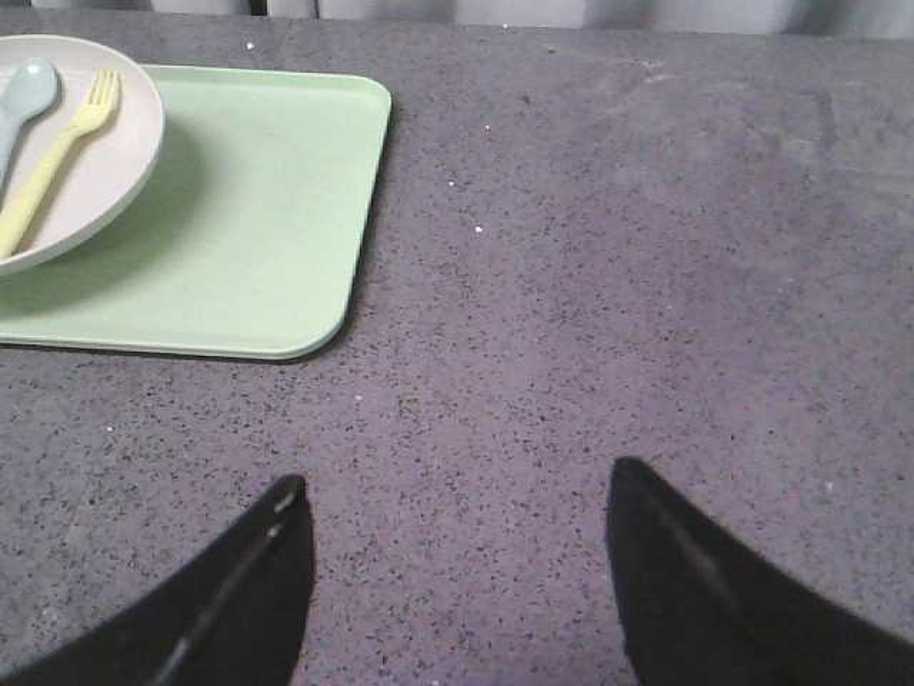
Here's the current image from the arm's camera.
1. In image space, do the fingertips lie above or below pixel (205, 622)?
above
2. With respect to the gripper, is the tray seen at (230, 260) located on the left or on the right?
left
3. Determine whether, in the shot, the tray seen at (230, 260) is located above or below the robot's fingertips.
above
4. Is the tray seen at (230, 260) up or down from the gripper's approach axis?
down
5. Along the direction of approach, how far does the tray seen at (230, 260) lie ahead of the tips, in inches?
12.2
